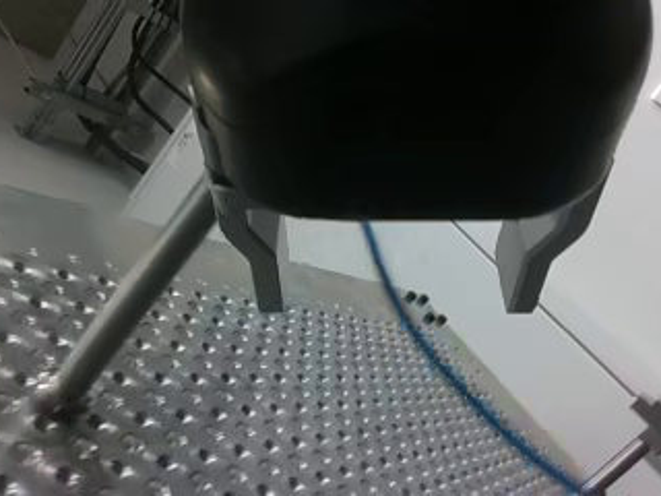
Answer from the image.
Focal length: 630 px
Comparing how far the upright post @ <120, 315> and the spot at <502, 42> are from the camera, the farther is the upright post @ <120, 315>.
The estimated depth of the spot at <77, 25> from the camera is 2468 mm.
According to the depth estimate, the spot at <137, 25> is 1894 mm from the camera.
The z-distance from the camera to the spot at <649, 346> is 1161 mm.
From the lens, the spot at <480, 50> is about 73 mm away.
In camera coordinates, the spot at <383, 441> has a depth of 351 mm.
